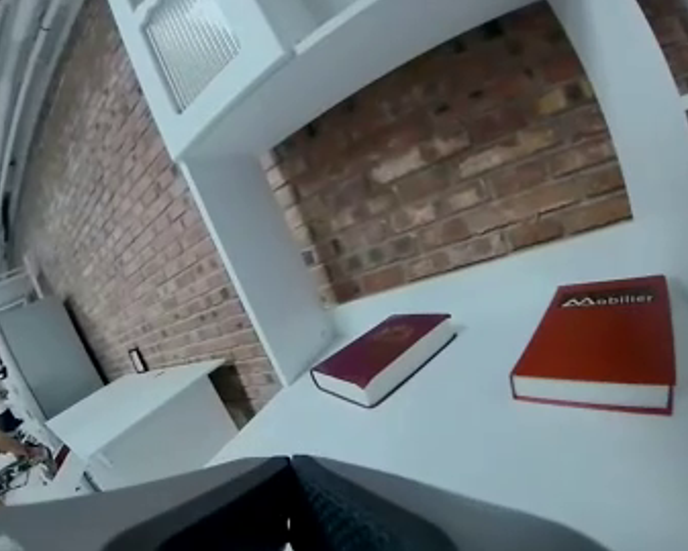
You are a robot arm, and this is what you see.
Question: Where in the image do you see a dark red book, and how far from the camera (in cm)?
Answer: (x=382, y=356), 47 cm

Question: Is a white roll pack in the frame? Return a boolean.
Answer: false

Question: Give the 3D distance separating the spot at (x=258, y=239) and the brick wall located at (x=474, y=176). Use cm. No need to be exact.
Answer: 47

